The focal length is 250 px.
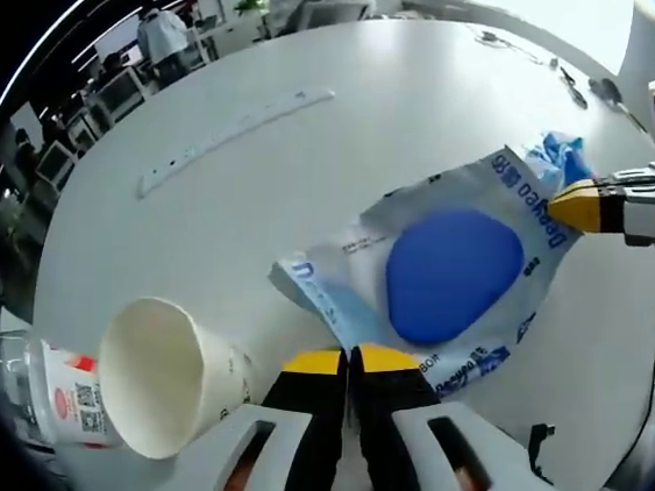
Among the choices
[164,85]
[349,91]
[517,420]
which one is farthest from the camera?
[164,85]

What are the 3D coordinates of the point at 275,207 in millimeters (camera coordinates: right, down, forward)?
(-44, -32, 203)

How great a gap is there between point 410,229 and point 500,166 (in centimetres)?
10.3

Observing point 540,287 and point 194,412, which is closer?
point 194,412

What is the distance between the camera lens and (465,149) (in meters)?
0.211

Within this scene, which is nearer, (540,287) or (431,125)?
(540,287)

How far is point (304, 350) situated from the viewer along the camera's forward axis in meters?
0.143

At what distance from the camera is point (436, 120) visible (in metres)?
0.241

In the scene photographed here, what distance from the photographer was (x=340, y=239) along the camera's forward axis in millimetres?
156

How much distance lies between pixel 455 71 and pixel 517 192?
1.111ft

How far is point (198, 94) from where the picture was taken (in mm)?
408

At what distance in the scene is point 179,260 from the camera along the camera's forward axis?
0.629ft

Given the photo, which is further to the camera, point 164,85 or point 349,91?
point 164,85

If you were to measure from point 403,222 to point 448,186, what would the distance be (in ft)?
0.155

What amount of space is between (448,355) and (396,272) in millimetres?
59

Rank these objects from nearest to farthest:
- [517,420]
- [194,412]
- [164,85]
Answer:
1. [194,412]
2. [517,420]
3. [164,85]

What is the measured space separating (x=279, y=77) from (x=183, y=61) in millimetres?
2359

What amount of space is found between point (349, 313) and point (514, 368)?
0.389ft

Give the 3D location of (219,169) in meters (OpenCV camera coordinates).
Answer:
(-0.120, -0.083, 0.245)

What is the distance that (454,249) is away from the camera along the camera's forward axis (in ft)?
0.464

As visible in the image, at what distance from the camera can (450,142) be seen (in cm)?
21.9

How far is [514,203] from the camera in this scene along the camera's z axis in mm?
147

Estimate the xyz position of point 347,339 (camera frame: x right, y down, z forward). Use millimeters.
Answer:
(10, 50, 124)
